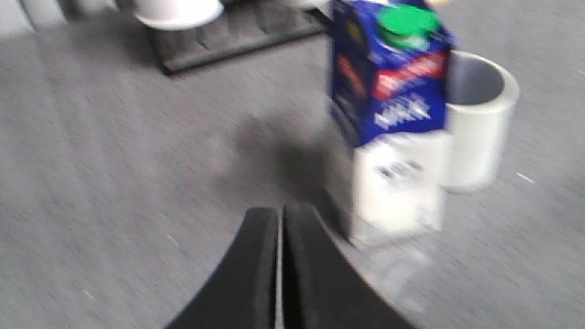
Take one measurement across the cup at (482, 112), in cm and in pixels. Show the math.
True size ≈ 11.6 cm
Edges: (478, 189), (485, 58)
Apparent size = √((485 − 478)² + (189 − 58)²) = 131 px
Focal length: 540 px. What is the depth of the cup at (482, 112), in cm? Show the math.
Depth = focal length × true size / apparent size = 540 × 11.6 / 131 = 47.8 cm
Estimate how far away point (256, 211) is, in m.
0.110
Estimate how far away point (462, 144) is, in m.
0.450
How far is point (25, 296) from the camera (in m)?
0.421
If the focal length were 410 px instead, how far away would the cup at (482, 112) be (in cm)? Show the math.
Depth = focal length × true size / apparent size = 410 × 11.6 / 131 = 36.3 cm
